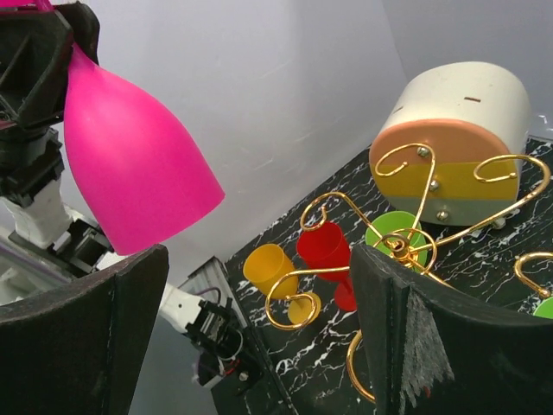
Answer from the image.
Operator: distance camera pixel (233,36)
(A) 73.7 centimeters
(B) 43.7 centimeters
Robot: (A)
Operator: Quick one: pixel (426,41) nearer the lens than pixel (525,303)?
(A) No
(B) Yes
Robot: (A)
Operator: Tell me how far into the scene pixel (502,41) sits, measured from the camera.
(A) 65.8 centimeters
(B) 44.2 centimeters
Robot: (A)
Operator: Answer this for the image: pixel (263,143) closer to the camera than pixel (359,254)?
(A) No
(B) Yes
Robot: (A)
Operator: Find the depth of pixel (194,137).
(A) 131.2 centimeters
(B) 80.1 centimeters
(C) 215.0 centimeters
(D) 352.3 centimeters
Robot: (B)
